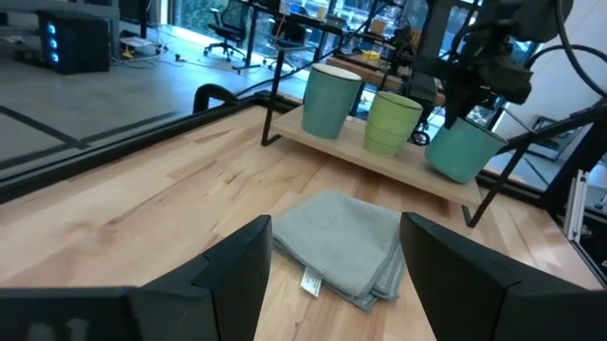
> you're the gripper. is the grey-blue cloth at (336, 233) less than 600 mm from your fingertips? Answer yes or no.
Yes
